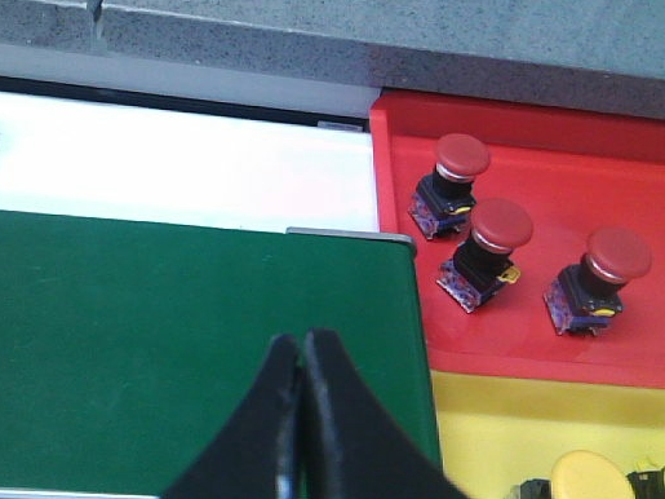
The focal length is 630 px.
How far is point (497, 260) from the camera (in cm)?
39.3
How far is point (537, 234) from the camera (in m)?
0.484
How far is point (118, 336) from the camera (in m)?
0.317
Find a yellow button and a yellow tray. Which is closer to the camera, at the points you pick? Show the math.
Yellow button: at (592, 494), depth ~ 28.4 cm
Yellow tray: at (505, 429), depth ~ 37.9 cm
Depths: 28.4 < 37.9
Closer to the camera: yellow button
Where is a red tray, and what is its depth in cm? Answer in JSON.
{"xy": [585, 171], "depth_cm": 53.9}
